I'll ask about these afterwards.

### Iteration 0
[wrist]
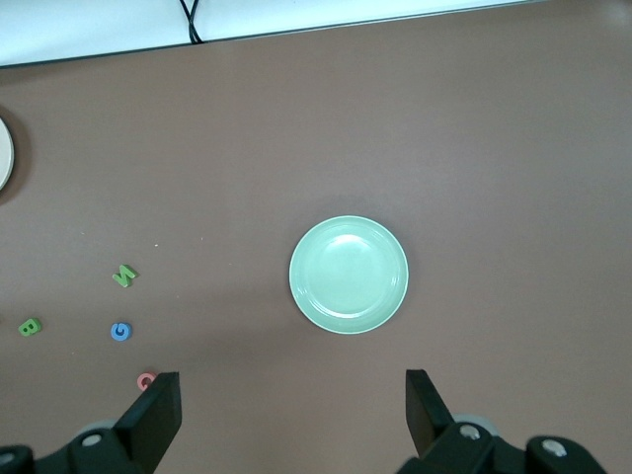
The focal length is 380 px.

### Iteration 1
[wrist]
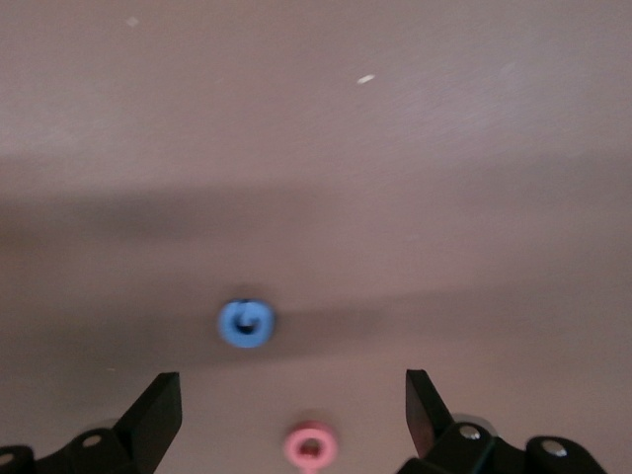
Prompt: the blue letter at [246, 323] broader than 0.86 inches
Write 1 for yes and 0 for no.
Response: 1


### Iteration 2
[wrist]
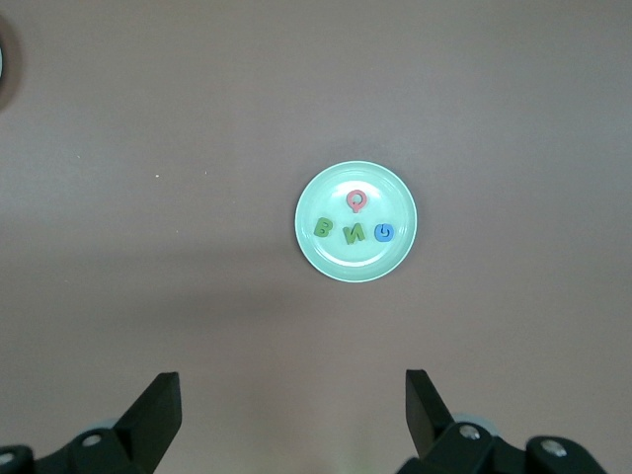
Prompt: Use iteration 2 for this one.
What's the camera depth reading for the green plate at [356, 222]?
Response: 25 inches, roughly.

